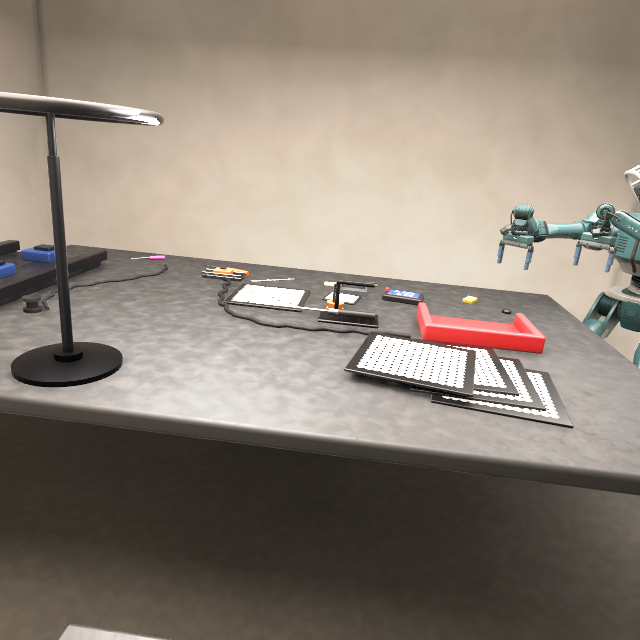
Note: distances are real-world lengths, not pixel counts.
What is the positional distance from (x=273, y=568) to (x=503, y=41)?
3.473 metres

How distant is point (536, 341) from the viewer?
5.543ft

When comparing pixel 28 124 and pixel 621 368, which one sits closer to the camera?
pixel 621 368

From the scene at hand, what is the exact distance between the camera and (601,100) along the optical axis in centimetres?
344.6

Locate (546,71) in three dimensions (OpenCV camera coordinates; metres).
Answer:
(1.528, -1.676, 3.426)

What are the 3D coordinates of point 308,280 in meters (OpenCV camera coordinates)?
(-0.054, -0.186, 2.394)

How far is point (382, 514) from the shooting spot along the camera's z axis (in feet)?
6.509

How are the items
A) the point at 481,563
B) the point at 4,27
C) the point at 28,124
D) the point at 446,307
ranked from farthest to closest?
the point at 28,124 > the point at 4,27 > the point at 446,307 > the point at 481,563

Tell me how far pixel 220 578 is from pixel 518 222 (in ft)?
5.545

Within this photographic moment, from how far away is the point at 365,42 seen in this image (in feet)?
11.424

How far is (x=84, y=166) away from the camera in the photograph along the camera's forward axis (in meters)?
3.940

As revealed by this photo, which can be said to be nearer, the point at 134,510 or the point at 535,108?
the point at 134,510

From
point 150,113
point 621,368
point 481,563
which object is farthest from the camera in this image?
point 481,563

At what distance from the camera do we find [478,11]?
3.359 m

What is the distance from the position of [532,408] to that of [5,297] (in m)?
1.653

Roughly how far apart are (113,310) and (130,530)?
30.61 inches

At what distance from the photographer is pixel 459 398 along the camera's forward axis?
51.60 inches

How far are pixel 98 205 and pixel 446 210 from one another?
2.707 m

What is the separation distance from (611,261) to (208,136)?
2.916 m

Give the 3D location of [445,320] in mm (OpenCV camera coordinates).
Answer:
(478, 2, 1933)

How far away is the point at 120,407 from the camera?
3.742 ft

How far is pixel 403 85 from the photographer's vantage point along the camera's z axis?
3.540 meters

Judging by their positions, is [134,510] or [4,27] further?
[4,27]
